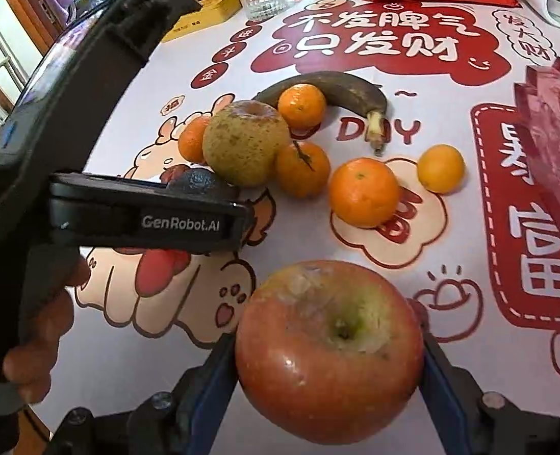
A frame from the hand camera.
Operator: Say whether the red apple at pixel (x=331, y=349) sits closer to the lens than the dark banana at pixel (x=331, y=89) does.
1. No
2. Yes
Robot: 2.
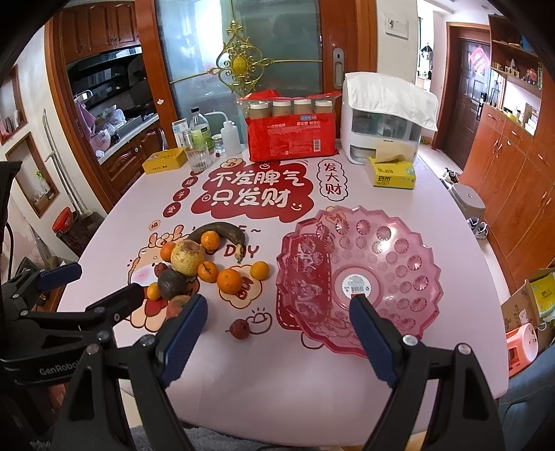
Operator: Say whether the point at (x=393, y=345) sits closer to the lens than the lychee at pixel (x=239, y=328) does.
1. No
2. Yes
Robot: 2.
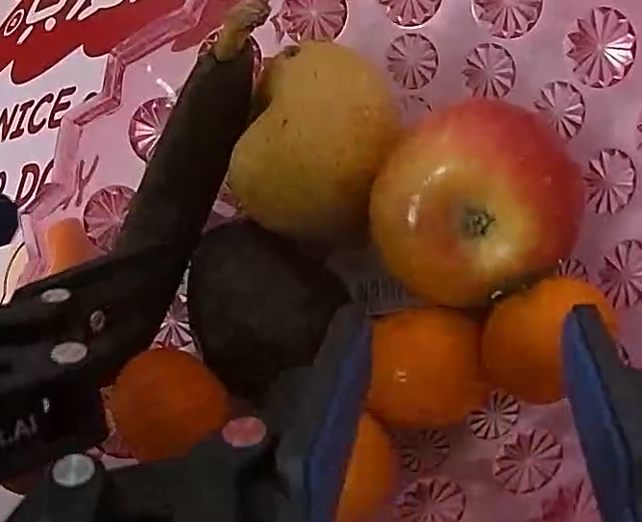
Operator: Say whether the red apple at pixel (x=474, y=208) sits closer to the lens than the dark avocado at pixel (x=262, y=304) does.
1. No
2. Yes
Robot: 2.
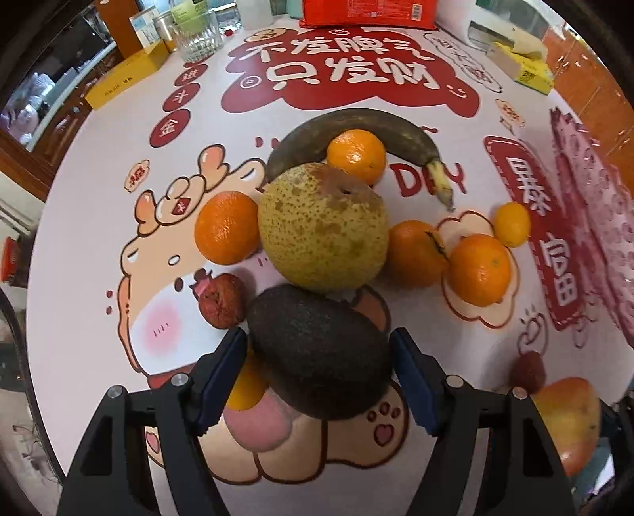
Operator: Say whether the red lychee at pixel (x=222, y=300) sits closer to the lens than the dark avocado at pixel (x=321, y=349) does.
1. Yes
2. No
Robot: 2.
